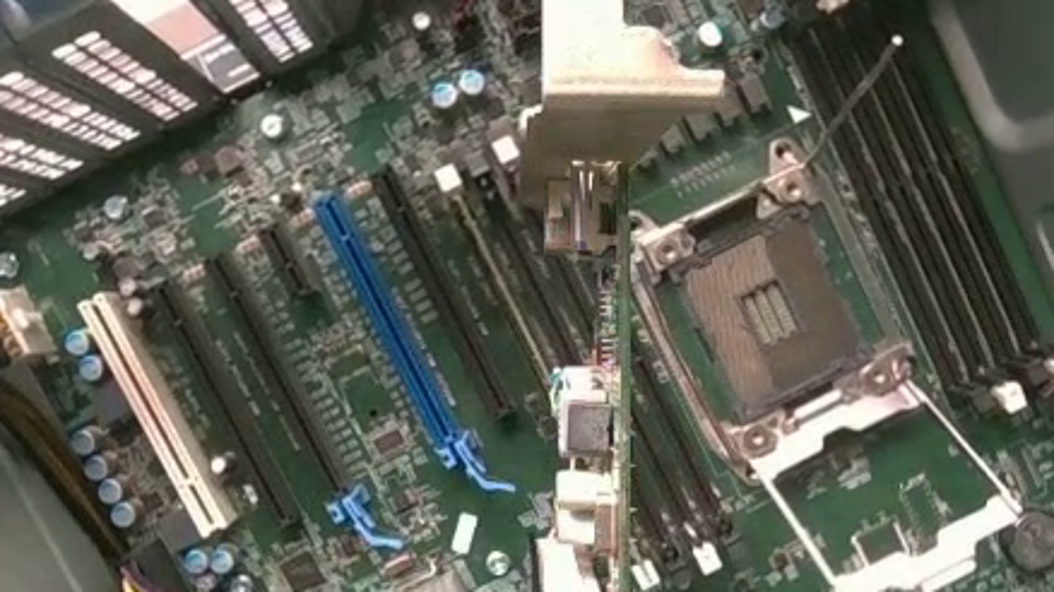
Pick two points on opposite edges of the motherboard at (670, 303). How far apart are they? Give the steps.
True span ~ 30.7 cm
Endpoints: (179, 571), (976, 137)
Apparent span = sqrt((976 - 179)**2 + (571 - 137)**2) = 908 px
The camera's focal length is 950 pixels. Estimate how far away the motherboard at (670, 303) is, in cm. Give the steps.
Distance = focal length * true span / apparent span = 950 * 30.7 / 908 = 32.1 cm
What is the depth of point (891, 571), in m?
0.282
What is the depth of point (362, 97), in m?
0.313
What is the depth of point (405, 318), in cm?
31.8
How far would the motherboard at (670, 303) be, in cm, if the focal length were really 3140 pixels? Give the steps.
Distance = focal length * true span / apparent span = 3140 * 30.7 / 908 = 106.2 cm
